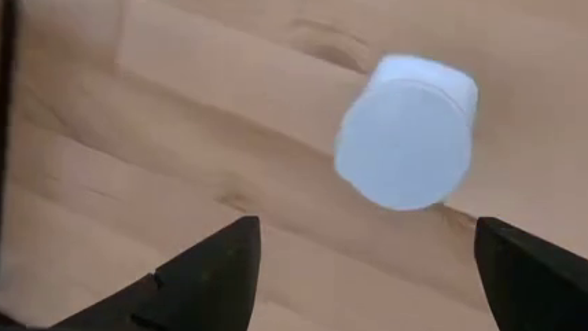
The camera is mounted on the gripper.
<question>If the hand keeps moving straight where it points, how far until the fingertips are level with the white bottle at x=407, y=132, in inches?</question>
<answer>1.1 in</answer>
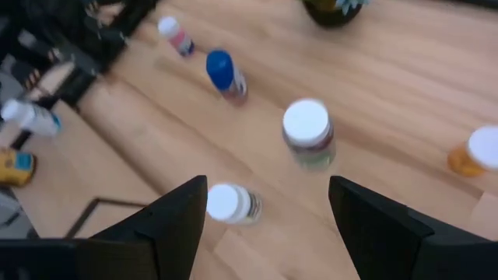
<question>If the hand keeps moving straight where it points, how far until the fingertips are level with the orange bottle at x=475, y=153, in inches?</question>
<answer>5.7 in</answer>
